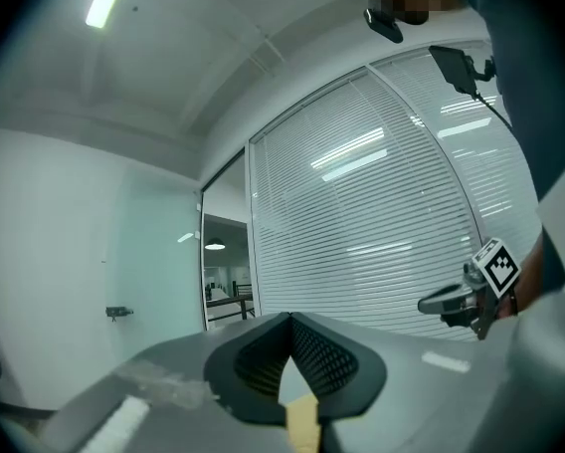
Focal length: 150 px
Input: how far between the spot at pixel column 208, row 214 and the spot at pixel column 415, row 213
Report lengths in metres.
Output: Looks like 2.06 m.
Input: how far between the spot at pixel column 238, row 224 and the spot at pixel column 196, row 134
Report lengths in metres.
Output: Looks like 1.59 m.
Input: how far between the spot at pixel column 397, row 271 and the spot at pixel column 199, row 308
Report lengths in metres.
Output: Looks like 1.66 m.
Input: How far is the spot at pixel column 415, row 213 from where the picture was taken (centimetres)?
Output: 47 cm from the camera.
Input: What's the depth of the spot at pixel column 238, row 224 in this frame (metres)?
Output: Maybe 2.34 m.
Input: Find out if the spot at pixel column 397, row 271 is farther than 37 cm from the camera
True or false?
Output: true
